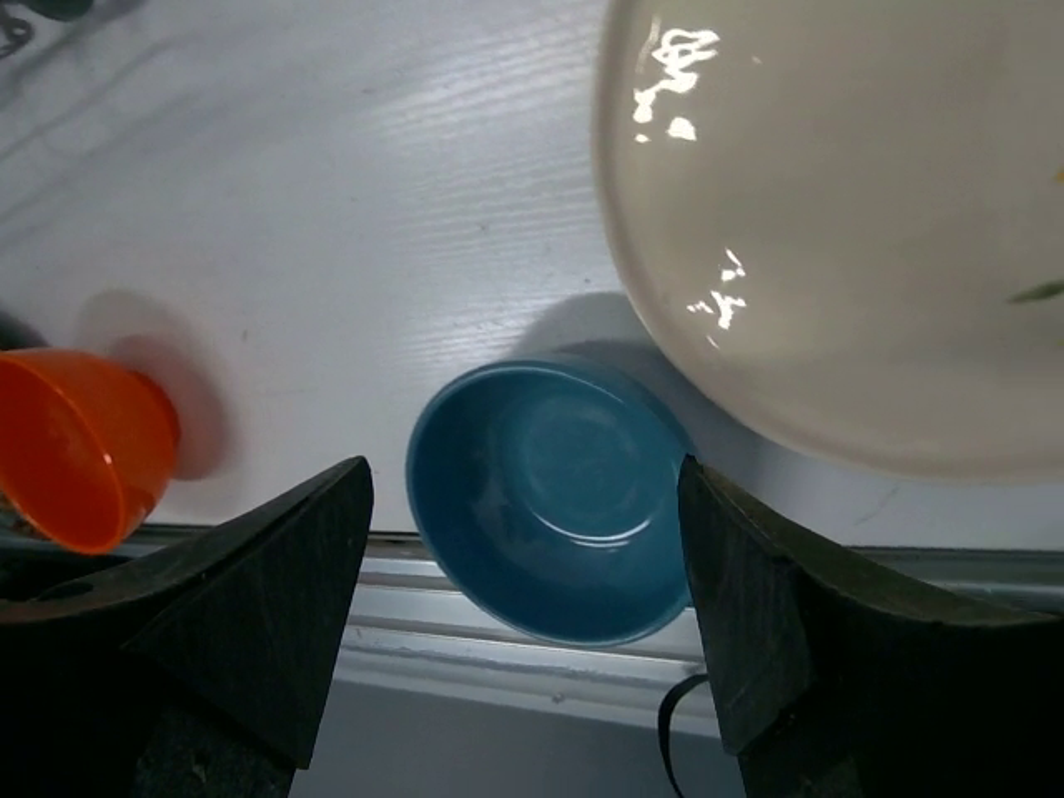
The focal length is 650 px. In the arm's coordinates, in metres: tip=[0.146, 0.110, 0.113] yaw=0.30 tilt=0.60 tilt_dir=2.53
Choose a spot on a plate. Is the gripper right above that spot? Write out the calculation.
Plate: at (833, 173)
Where the gripper would land: (648, 335)
Offset right in the image ≈ 0.055 m
Offset up in the image ≈ 0.058 m
Image right, in the arm's axes = (cos(yaw), sin(yaw)) = (cos(0.30), sin(0.30)) = (0.955, 0.296)
Image up, in the arm's axes = (-sin(yaw), cos(yaw)) = (-0.296, 0.955)
Move = offset right * image right + offset up * image up = 0.055 * (0.955, 0.296) + 0.058 * (-0.296, 0.955) = (0.035, 0.072) m
New position = tip + move = (0.146, 0.110) + (0.035, 0.072) = (0.181, 0.182) m
Length of the move = sqrt(0.035^2 + 0.072^2) = 0.080 m
Lined up (within 0.02 m)? 0.080 >= 0.02, so no
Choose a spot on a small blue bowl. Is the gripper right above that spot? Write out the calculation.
Small blue bowl: at (544, 461)
Where the gripper would land: (648, 335)
Offset right in the image ≈ -0.040 m
Offset up in the image ≈ -0.059 m
Image right, in the arm's axes = (cos(yaw), sin(yaw)) = (cos(0.30), sin(0.30)) = (0.955, 0.296)
Image up, in the arm's axes = (-sin(yaw), cos(yaw)) = (-0.296, 0.955)
Move = offset right * image right + offset up * image up = -0.040 * (0.955, 0.296) + (-0.059) * (-0.296, 0.955) = (-0.021, -0.068) m
New position = tip + move = (0.146, 0.110) + (-0.021, -0.068) = (0.125, 0.042) m
Length of the move = sqrt((-0.021)^2 + (-0.068)^2) = 0.071 m
Lined up (within 0.02 m)? 0.071 >= 0.02, so no
